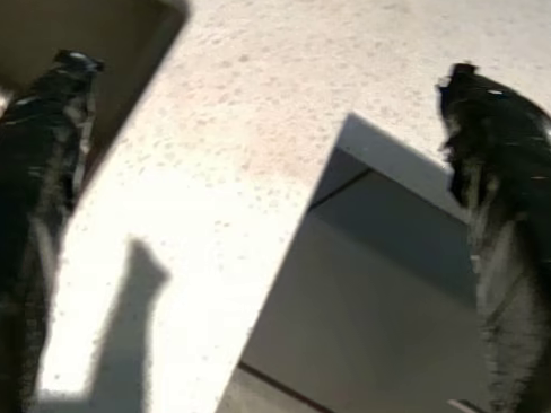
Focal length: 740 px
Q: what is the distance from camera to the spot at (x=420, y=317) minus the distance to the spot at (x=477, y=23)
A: The distance from the camera to the spot at (x=420, y=317) exceeds that to the spot at (x=477, y=23) by 0.180 m.
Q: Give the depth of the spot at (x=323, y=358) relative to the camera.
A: The estimated depth of the spot at (x=323, y=358) from the camera is 0.868 m.
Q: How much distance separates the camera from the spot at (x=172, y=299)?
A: The image puts the spot at (x=172, y=299) at a depth of 0.342 m.
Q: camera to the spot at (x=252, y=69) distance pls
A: The z-distance from the camera to the spot at (x=252, y=69) is 0.395 m.
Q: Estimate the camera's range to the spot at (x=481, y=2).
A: The estimated depth of the spot at (x=481, y=2) from the camera is 0.474 m.
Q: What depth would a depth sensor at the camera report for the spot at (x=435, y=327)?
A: The spot at (x=435, y=327) is at a depth of 0.656 m.
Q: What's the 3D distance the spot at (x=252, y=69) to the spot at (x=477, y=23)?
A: The segment joining the spot at (x=252, y=69) and the spot at (x=477, y=23) has a length of 0.160 m.
